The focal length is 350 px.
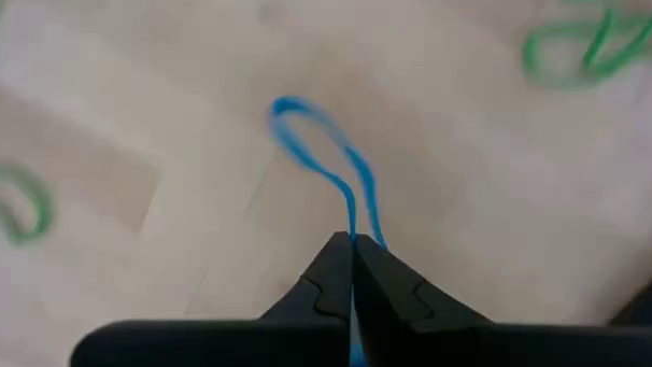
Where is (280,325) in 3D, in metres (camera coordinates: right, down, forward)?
(-0.005, 0.014, 0.035)

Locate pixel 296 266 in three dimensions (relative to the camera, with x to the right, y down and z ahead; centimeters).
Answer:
(-1.8, 5.0, 21.0)

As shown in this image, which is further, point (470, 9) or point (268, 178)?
point (268, 178)

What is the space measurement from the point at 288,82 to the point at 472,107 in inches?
3.69

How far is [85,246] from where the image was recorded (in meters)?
0.209

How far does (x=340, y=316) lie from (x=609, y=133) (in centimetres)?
19.4

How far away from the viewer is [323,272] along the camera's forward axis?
0.076 meters

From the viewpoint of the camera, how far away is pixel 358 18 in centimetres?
16.5

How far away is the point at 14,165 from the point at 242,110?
0.136 metres

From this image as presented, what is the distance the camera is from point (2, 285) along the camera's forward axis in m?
0.220

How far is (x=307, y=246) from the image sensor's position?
205 millimetres

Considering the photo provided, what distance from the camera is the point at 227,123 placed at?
18.3cm

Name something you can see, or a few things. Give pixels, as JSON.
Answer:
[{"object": "blue band", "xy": [320, 153]}]

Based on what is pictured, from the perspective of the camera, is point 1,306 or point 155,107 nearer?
point 155,107

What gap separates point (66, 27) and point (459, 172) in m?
0.213

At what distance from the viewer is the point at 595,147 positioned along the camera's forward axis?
182mm

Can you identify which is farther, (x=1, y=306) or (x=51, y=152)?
(x=1, y=306)

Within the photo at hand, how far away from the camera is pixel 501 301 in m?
0.214
